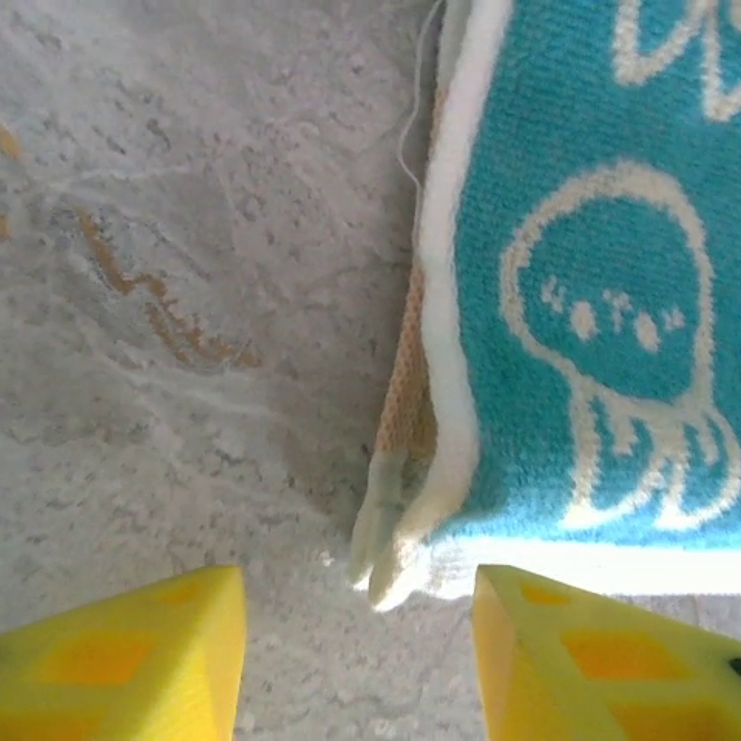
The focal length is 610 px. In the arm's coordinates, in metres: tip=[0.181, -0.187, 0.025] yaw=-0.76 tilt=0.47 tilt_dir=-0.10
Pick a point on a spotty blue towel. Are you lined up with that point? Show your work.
Spotty blue towel: pixel (629, 230)
Going straight down, the gripper lands at: (328, 559)
Error right in the picture ≈ 0.052 m
Error up in the picture ≈ 0.057 m
Picture right, in the arm's axes = (cos(yaw), sin(yaw)) = (cos(-0.76), sin(-0.76)) = (0.725, -0.689)
Picture up, in the arm's axes = (-sin(yaw), cos(yaw)) = (0.689, 0.725)
Move = error right × picture right + error up × picture up = 0.052 × (0.725, -0.689) + 0.057 × (0.689, 0.725) = (0.077, 0.005) m
New position = tip + move = (0.181, -0.187) + (0.077, 0.005) = (0.258, -0.182) m
Distance to move = √(0.077² + 0.005²) = 0.077 m
Lined up (within 0.02 m)? 0.077 ≥ 0.02, so no
